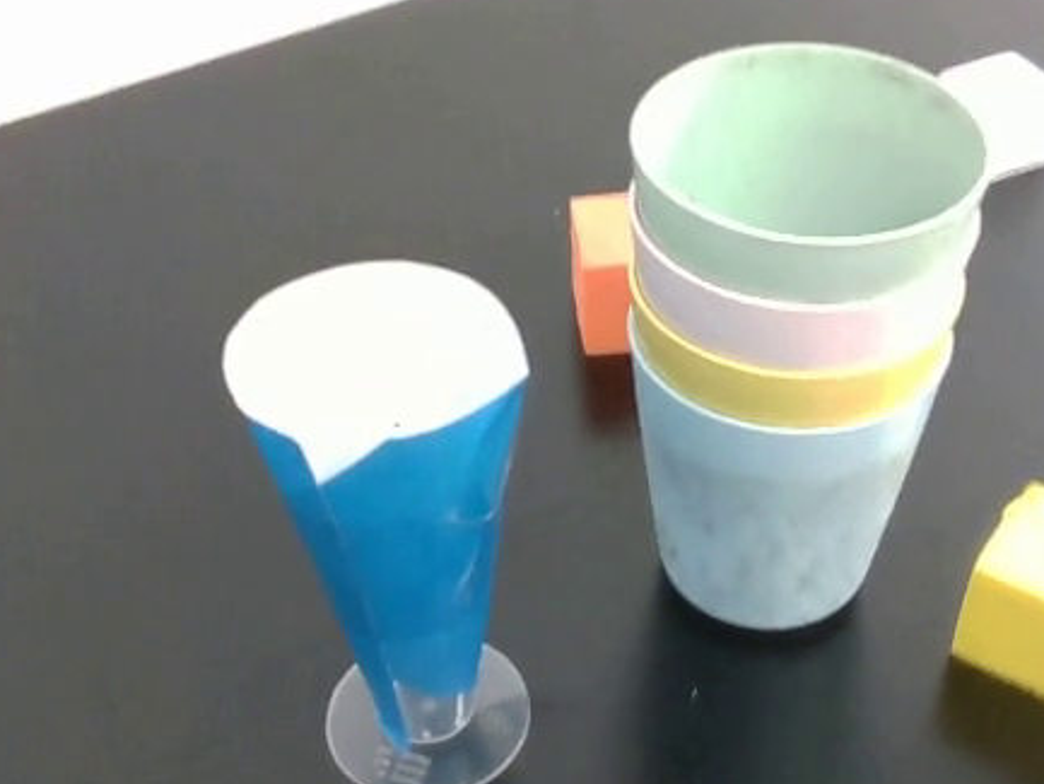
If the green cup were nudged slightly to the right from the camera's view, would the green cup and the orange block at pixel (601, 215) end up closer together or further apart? further apart
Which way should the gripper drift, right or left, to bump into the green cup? right
